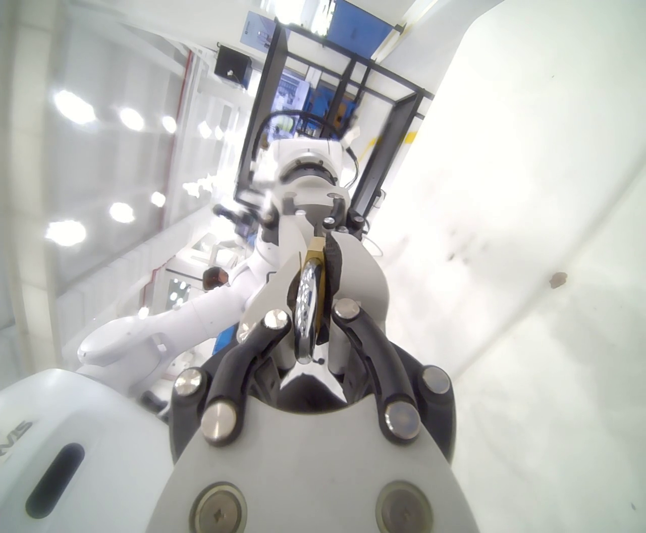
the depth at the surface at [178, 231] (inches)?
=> approx. 219.6 in
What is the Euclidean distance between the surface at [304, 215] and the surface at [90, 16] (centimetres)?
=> approx. 480.0 cm
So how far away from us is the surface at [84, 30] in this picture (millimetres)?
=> approx. 2660 mm
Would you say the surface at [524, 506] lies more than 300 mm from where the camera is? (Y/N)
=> N
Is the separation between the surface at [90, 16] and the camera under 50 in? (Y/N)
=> N
